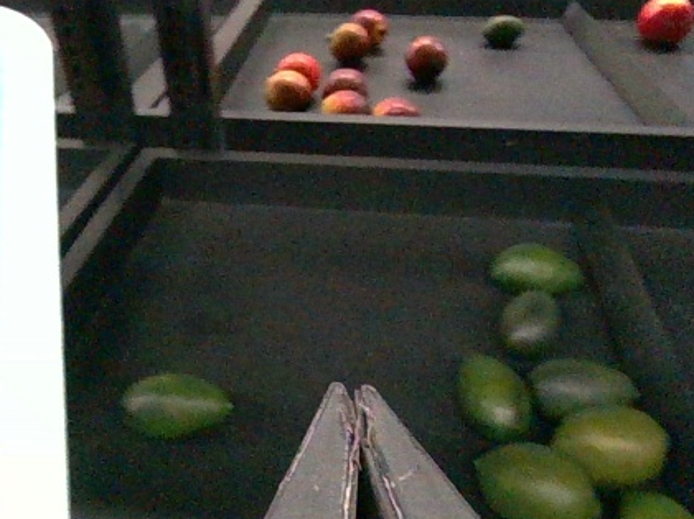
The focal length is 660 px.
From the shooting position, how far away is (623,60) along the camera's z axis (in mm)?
1166

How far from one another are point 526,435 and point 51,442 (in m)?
0.476

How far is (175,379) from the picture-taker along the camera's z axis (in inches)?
22.30

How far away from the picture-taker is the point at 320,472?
0.078m

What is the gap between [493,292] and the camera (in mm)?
751

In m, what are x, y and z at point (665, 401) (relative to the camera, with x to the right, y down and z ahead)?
(0.273, 0.122, 0.583)

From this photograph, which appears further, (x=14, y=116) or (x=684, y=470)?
(x=684, y=470)

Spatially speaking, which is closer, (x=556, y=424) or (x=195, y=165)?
(x=556, y=424)

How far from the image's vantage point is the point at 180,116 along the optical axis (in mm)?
875

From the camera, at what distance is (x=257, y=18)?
1.382 meters

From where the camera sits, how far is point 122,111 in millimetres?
911

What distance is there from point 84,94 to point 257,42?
0.562m

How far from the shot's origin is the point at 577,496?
489 millimetres

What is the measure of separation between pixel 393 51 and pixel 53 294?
119.8 cm

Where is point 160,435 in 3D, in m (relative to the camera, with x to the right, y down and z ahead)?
(-0.160, 0.151, 0.551)

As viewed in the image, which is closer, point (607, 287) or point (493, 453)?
point (493, 453)

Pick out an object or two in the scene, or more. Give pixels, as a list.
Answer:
- dark shelf [297,287]

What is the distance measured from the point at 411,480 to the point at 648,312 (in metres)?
0.645
